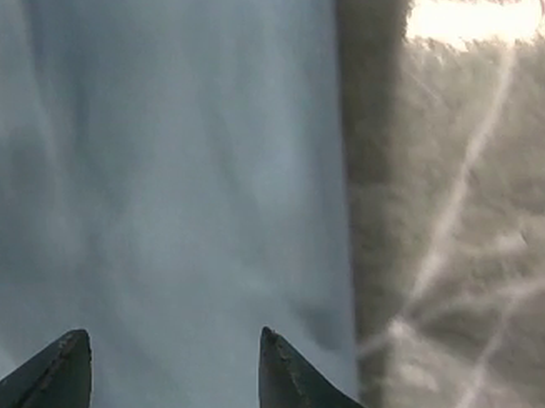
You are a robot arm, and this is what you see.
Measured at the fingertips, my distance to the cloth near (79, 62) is 9.4 centimetres.
